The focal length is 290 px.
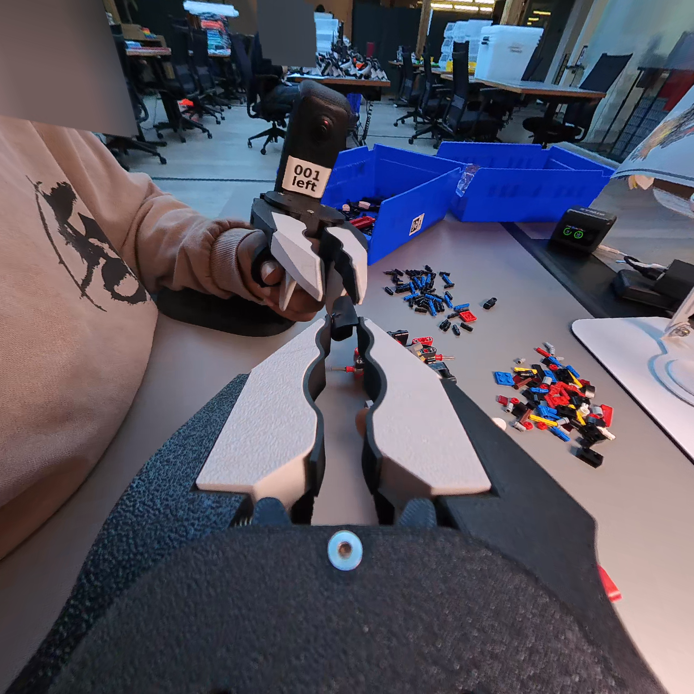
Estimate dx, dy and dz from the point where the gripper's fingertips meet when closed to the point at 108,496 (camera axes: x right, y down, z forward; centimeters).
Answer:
(-17.9, 12.7, 6.6)

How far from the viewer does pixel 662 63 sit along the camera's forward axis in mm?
3427

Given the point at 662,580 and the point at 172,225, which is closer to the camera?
the point at 662,580

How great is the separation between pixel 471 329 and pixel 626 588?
251 millimetres

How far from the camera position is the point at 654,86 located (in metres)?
3.579

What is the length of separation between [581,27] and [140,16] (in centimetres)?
673.9

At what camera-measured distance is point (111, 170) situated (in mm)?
323

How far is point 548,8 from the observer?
479.0 centimetres

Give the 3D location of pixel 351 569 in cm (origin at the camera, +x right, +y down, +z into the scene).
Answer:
(0.1, 3.6, 4.8)

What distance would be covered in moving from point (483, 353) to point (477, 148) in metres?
0.595

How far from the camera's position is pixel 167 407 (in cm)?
27.3

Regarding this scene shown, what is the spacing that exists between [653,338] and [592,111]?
3803mm

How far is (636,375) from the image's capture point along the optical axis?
0.319 metres

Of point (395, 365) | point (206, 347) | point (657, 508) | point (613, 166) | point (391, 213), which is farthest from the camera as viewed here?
point (613, 166)

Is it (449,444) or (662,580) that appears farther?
(662,580)

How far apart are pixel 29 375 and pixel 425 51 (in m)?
5.157

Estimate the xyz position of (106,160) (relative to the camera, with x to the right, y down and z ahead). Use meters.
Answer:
(-0.264, -0.205, 0.320)

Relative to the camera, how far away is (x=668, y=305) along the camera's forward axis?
0.408 m

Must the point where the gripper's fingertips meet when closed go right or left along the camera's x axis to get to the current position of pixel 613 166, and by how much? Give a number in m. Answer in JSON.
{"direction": "right", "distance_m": 3.597}

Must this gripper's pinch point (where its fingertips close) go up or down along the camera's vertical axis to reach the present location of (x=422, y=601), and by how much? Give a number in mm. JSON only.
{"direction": "down", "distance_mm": 53}

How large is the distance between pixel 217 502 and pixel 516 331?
1.297ft

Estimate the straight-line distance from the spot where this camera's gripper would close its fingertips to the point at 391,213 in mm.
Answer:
326

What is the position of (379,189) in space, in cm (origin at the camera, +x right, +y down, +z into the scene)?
(7.4, -36.1, 66.7)

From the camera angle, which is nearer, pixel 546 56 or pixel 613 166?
pixel 613 166

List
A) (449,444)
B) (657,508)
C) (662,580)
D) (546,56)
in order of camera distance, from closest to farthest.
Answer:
1. (449,444)
2. (662,580)
3. (657,508)
4. (546,56)

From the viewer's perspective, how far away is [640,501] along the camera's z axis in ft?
0.755

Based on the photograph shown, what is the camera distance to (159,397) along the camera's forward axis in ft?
0.921
